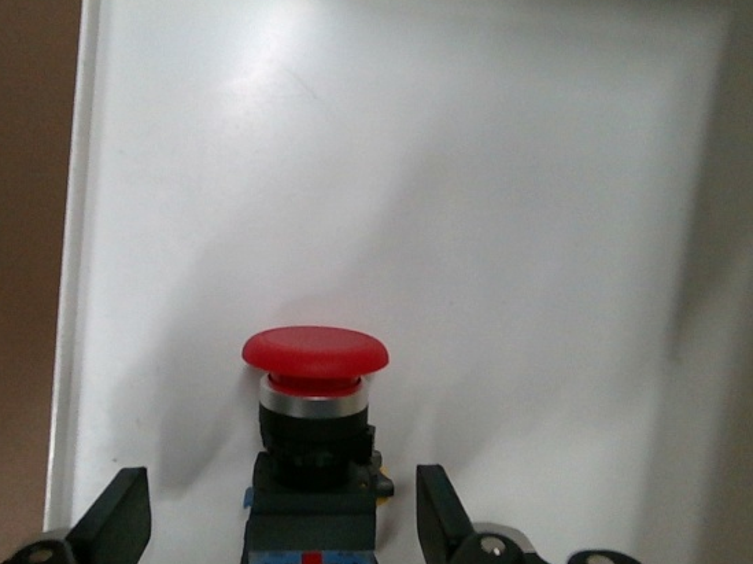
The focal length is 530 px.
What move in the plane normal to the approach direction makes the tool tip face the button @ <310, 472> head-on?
Right 0.9 cm, up 1.6 cm.
